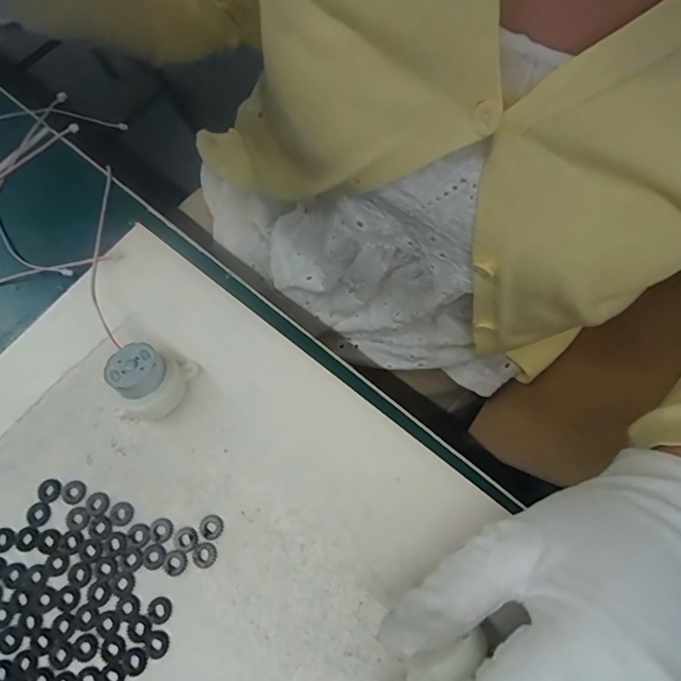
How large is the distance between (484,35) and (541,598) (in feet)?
0.681

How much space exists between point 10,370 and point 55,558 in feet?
0.323

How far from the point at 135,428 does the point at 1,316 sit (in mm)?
101

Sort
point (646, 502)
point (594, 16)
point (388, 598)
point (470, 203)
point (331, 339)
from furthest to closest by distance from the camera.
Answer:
point (331, 339)
point (470, 203)
point (388, 598)
point (646, 502)
point (594, 16)

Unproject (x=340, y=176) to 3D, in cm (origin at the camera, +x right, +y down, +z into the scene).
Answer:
(0.0, -8.7, 25.7)

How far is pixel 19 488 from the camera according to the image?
23.1 cm

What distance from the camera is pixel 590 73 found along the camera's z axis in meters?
0.177

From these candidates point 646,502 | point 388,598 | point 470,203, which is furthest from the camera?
point 470,203

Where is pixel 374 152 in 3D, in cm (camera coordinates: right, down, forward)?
(1.6, -9.0, 23.4)

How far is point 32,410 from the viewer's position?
0.243 m

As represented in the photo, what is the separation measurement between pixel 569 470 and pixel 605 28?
0.244 meters

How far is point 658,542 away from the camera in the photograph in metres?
0.173

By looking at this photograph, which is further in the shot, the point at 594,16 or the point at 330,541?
the point at 330,541

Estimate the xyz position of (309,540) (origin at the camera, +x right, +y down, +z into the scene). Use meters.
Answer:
(-0.014, 0.090, 0.219)

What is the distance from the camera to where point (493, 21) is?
7.03 inches

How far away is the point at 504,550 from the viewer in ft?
0.610

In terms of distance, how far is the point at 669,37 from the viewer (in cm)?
16.2

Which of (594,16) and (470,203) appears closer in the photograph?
(594,16)

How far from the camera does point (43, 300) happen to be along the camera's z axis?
263 mm

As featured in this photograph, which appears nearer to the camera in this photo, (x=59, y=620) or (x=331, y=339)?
(x=59, y=620)

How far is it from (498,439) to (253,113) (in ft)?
1.117

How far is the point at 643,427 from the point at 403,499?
133mm

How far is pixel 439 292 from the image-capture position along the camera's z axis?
303mm
